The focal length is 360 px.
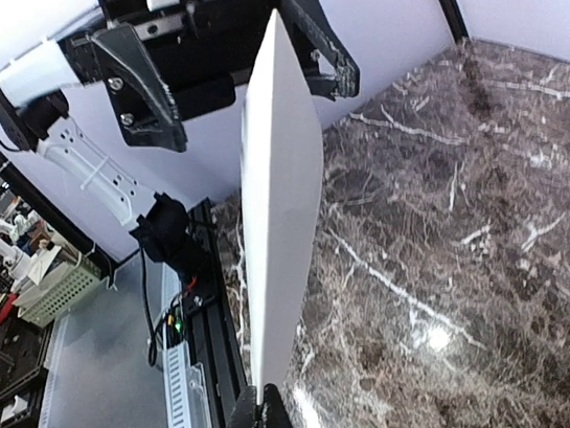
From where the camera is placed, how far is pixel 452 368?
0.941 feet

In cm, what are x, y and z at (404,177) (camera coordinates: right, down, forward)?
(17.4, -5.3, 50.1)

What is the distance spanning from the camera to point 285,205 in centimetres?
9.2

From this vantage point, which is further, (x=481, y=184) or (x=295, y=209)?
(x=481, y=184)

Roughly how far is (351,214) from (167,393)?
0.36 metres

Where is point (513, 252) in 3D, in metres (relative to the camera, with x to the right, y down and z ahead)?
(0.243, 0.040, 0.329)

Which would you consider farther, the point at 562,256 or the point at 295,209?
the point at 562,256

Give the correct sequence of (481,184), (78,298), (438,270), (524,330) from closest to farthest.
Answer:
(524,330) < (438,270) < (481,184) < (78,298)

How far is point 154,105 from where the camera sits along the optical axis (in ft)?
0.43

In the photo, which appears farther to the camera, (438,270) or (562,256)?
(438,270)

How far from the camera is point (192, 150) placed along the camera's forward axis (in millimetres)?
708

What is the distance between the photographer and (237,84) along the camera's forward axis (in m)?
0.22

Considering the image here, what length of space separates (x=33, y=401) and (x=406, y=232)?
814mm

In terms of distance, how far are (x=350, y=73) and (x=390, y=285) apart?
29.2 centimetres

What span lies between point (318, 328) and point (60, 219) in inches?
24.30

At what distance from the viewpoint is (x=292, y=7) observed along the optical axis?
0.566ft

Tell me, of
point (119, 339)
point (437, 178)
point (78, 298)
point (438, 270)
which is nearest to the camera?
point (438, 270)

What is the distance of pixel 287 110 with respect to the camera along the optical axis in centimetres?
9.1

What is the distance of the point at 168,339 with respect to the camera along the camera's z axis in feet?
1.69

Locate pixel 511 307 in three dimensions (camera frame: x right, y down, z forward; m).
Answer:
(0.221, 0.088, 0.293)

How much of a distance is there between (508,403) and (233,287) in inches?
15.76

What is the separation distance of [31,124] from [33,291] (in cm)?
53.1

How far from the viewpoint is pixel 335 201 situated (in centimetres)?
54.6
